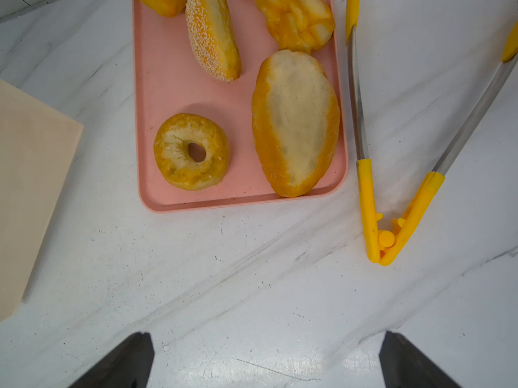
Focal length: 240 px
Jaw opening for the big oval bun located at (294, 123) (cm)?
9.0 cm

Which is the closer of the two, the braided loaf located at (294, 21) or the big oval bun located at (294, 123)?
The big oval bun

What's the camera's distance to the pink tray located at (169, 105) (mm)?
331 mm

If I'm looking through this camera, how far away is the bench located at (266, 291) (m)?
0.292 m

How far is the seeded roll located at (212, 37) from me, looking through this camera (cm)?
26.4 cm

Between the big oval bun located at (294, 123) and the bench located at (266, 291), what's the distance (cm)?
18.2 cm

